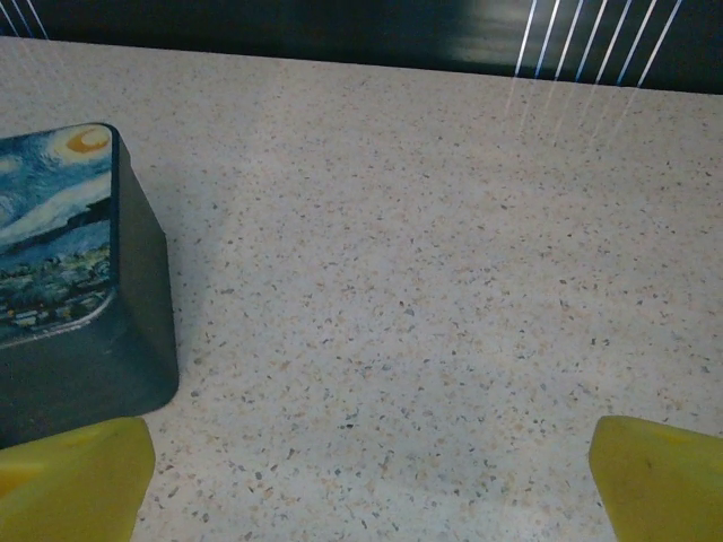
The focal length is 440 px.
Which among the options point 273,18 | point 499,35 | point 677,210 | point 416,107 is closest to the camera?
point 677,210

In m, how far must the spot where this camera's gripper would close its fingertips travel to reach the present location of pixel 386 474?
0.105

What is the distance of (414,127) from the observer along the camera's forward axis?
0.353 m

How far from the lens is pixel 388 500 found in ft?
0.585

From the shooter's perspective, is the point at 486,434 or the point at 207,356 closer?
the point at 486,434

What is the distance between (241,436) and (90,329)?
0.263ft

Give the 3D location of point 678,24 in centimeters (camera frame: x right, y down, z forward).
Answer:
(26.2, -20.9, 36.4)

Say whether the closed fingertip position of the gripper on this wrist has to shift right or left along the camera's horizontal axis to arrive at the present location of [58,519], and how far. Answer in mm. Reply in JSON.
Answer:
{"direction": "left", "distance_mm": 49}

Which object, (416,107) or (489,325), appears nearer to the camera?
(489,325)

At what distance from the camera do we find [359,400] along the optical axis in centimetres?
20.6

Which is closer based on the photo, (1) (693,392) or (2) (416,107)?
(1) (693,392)

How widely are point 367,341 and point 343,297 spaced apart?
0.102 ft

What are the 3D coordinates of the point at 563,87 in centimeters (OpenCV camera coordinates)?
(17.9, -16.8, 39.2)

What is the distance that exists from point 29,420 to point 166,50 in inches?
15.82

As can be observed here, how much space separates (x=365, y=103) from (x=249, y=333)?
9.39 inches

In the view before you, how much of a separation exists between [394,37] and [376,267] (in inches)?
10.76

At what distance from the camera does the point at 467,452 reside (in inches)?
7.50

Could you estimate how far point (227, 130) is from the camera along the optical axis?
0.352 m

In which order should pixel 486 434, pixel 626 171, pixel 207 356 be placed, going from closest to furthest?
1. pixel 486 434
2. pixel 207 356
3. pixel 626 171

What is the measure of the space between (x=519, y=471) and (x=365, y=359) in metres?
0.084

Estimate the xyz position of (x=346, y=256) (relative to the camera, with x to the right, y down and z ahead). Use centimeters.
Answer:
(-1.0, -1.1, 26.4)

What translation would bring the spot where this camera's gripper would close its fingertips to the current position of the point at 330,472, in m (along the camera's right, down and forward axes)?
(-0.015, 0.048, 0.092)

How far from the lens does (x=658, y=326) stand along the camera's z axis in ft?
0.759

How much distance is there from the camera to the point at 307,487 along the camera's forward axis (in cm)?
18.2

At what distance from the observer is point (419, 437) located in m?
0.195

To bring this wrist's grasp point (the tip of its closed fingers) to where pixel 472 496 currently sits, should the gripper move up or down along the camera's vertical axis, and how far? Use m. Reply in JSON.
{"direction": "down", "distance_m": 0.056}

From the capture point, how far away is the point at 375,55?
434mm
